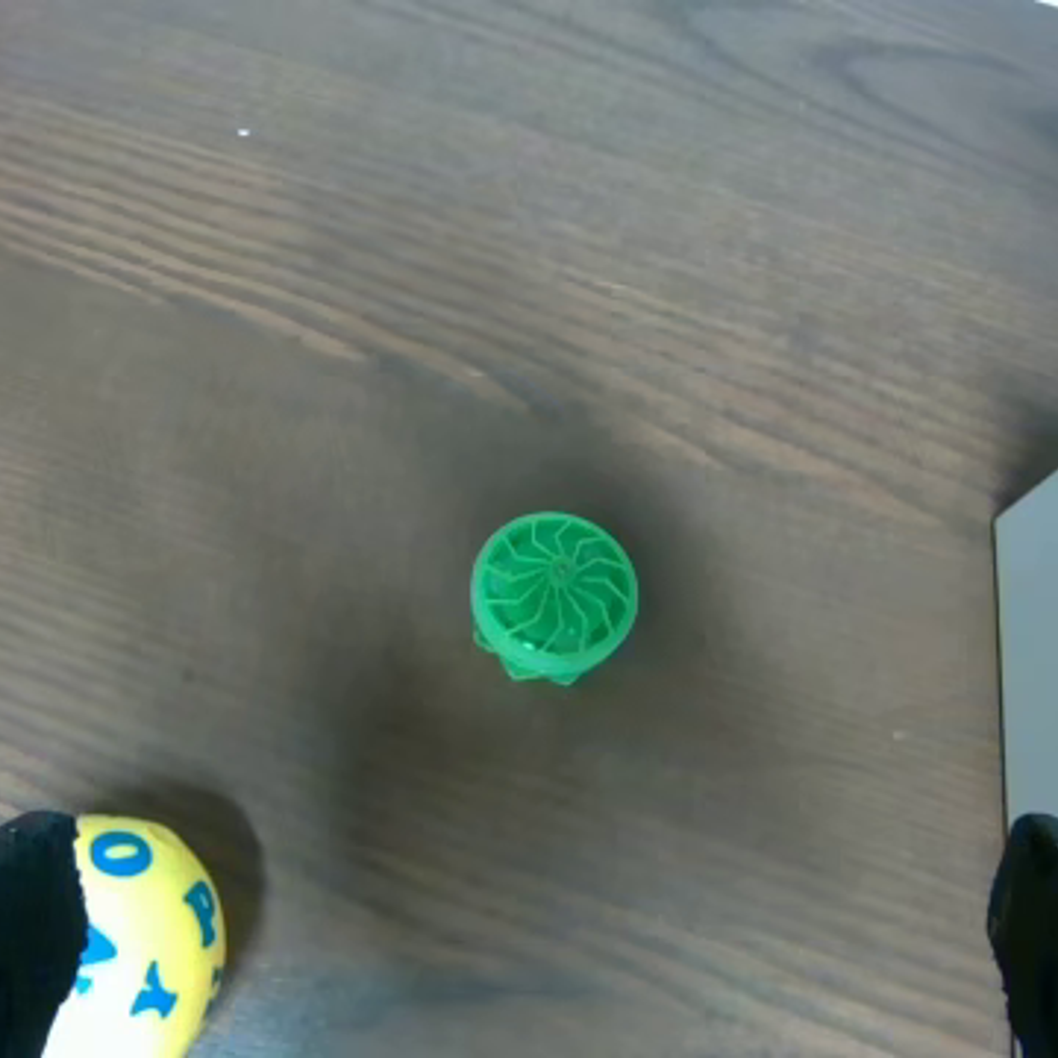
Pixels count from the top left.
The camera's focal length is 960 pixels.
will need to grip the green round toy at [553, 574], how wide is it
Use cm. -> Around 5.0 centimetres
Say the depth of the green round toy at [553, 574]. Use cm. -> Around 29.5 centimetres
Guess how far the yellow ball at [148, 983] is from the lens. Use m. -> Around 0.206 metres
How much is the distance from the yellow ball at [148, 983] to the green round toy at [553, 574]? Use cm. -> Around 15.3 centimetres
